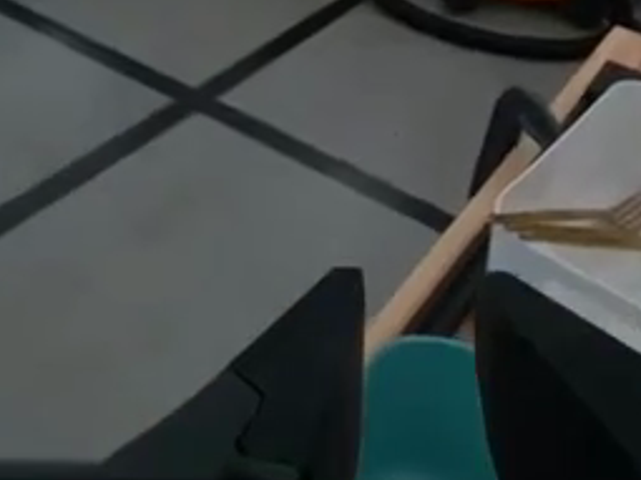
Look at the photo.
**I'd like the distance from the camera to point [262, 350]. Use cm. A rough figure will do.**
approximately 8 cm

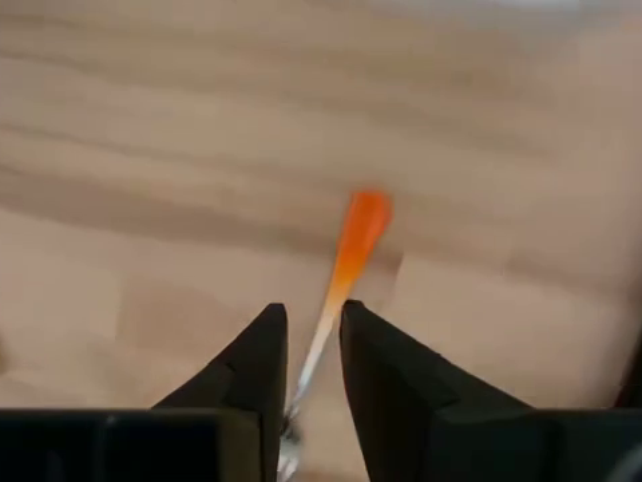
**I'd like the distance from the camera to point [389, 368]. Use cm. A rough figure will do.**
approximately 8 cm

